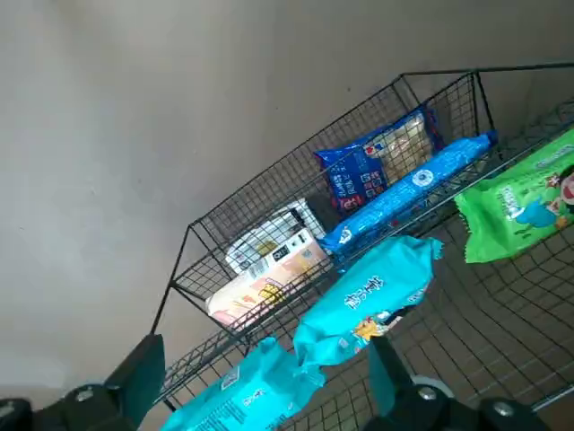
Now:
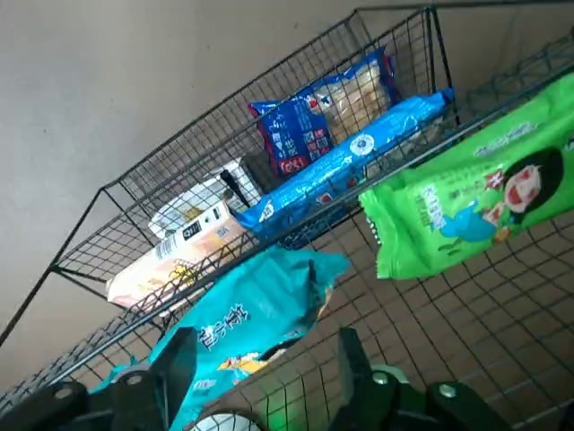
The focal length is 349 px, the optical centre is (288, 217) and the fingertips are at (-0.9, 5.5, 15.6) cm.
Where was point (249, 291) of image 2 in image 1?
[381, 266]
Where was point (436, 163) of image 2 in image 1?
[506, 174]
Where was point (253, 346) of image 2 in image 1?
[388, 304]
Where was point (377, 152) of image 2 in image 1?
[437, 182]
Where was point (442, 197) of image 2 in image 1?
[516, 194]
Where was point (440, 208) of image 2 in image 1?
[515, 202]
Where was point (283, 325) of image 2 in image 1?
[410, 288]
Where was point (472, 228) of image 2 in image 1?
[539, 216]
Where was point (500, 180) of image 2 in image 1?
[557, 181]
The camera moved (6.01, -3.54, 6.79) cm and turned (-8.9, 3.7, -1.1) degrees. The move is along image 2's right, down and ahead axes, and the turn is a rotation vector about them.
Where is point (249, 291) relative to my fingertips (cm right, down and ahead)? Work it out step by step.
Same point in image 1: (381, 266)
Lens distortion: small
Corrected for the turn = (381, 266) rotated by (8.9, -3.7, 1.1) degrees = (356, 213)
Shift in x = 356 - 249 = 107 px
Pixels from centre = 356 - 288 = 68 px
Depth = (focal length * move right - pixels from centre * move ahead) / shift = (349 * 6.01 - 68 * 6.79) / 107 = (2097.49 - 461.72) / 107 = 1635.77 / 107 = 15.3 cm
Right of the camera = (x - centre x) * depth / focal length = (249 - 288) * 15.3 / 349 = -1.7 cm
Down from the camera = (y - centre y) * depth / focal length = (291 - 217) * 15.3 / 349 = 3.2 cm
From the fingertips = (right, down, depth) - fingertips = (-1.7, 3.2, 15.3) - (-0.9, 5.5, 15.6) = (-0.8, -2.3, -0.3) cm
Is that point where the fingertips would close? no
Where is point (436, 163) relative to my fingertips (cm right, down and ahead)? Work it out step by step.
Same point in image 1: (506, 174)
Lens distortion: too large to triangulate
Estimated depth: about 15.3 cm
Right of the camera = (x - centre x) * depth / focal length = (436 - 288) * 15.3 / 349 = 6.5 cm
Down from the camera = (y - centre y) * depth / focal length = (163 - 217) * 15.3 / 349 = -2.4 cm
From the fingertips = (right, down, depth) - fingertips = (6.5, -2.4, 15.3) - (-0.9, 5.5, 15.6) = (7.4, -7.9, -0.3) cm
Is that point where the fingertips would close? no
